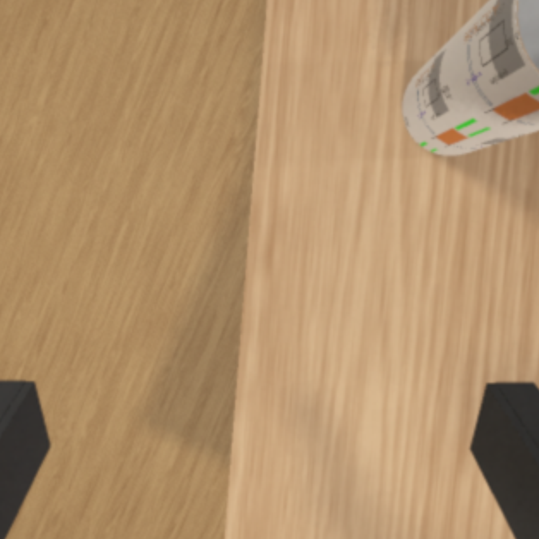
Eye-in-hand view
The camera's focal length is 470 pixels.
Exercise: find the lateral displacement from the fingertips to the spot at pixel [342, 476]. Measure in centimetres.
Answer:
Right 5.2 centimetres.
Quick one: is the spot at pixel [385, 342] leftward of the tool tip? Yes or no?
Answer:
No.
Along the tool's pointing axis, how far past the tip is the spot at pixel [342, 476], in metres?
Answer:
Around 0.113 metres.
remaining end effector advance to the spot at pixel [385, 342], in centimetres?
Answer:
Around 14.1 centimetres.
